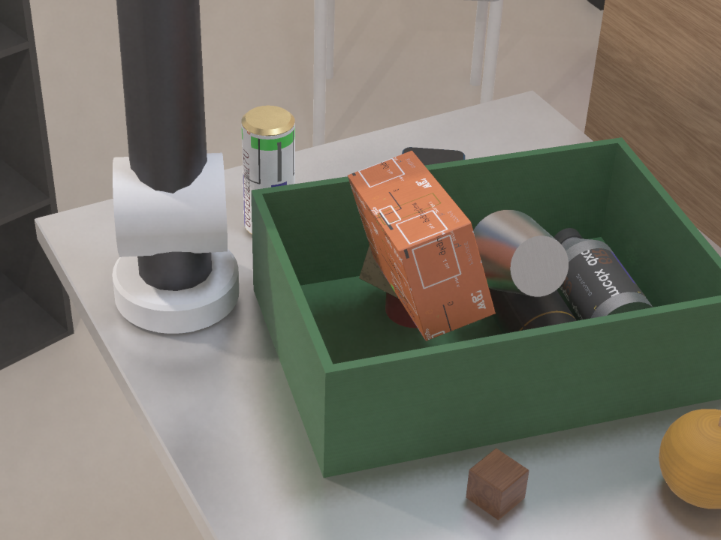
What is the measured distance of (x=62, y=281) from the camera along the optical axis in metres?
1.356

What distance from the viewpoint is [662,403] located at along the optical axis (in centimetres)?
119.6

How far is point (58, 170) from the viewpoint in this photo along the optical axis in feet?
10.074

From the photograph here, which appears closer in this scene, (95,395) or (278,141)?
(278,141)

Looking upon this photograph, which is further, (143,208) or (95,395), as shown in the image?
(95,395)

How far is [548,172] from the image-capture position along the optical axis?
1327mm

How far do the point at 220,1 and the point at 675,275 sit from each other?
2701mm

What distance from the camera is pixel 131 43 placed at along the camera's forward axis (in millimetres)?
1132

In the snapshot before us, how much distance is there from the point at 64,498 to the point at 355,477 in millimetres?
1286

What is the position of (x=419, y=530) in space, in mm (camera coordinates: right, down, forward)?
(48, 212, 1083)

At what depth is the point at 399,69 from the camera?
11.439ft

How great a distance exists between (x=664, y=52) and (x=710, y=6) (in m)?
0.104

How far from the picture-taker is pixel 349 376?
106.1cm

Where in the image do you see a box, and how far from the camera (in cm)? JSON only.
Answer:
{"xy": [422, 244], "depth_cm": 105.8}

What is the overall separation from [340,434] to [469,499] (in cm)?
12.1

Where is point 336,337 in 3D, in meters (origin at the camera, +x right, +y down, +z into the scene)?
(-0.022, 0.064, 1.263)

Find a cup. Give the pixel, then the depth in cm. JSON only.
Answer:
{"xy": [520, 254], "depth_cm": 113.5}

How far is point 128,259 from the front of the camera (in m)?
1.295

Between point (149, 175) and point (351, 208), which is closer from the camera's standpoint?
point (149, 175)
